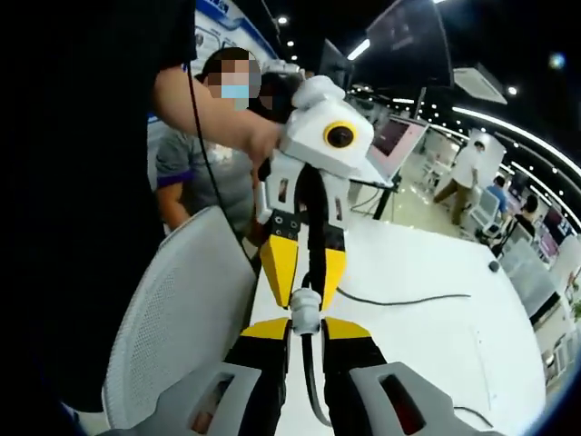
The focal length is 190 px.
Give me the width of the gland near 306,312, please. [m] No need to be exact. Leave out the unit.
0.02
